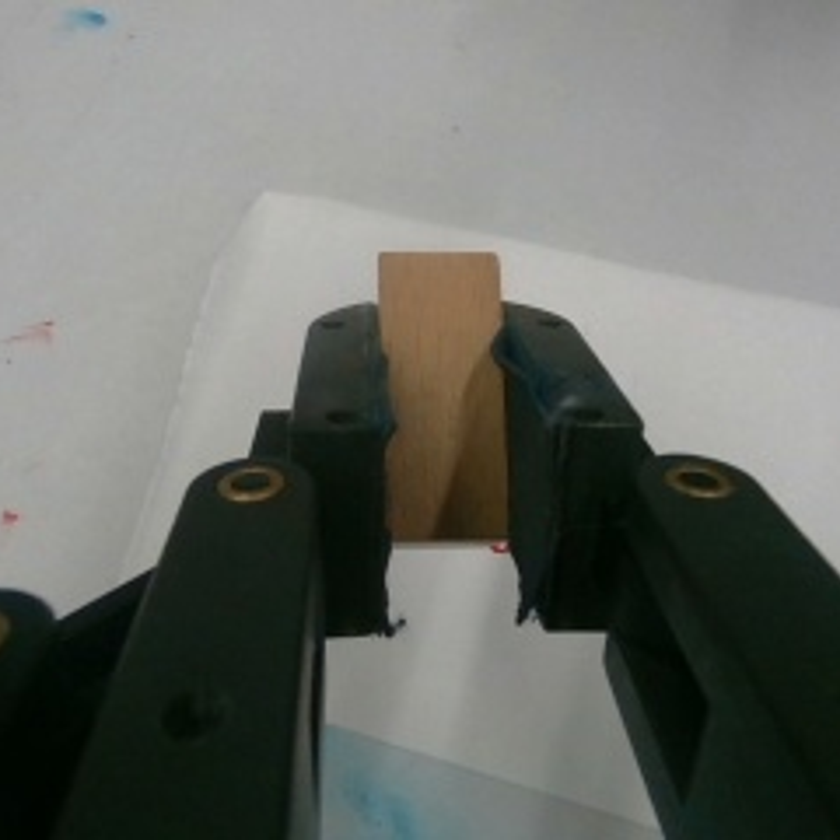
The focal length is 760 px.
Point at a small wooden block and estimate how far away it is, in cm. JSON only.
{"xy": [439, 288], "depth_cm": 10.6}
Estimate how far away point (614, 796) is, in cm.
13.4
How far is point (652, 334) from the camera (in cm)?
16.3
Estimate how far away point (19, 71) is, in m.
0.202
